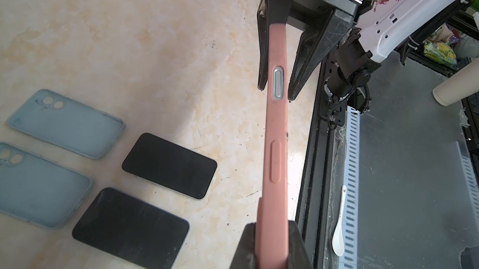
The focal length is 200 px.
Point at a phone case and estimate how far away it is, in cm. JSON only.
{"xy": [52, 117], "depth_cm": 33.7}
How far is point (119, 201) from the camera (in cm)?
30.7
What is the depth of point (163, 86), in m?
0.418
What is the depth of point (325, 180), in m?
0.429
